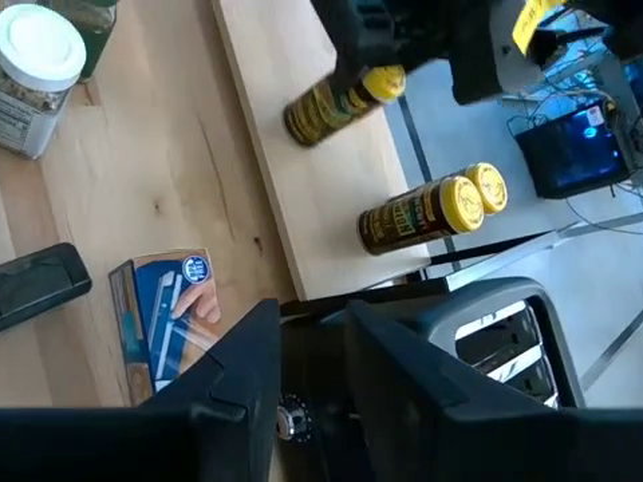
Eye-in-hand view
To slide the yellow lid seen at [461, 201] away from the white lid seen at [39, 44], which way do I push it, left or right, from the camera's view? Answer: right
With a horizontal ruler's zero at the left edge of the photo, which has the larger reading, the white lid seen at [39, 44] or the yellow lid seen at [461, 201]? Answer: the yellow lid
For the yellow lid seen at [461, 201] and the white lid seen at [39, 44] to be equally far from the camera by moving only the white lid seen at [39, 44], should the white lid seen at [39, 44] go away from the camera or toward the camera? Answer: away from the camera
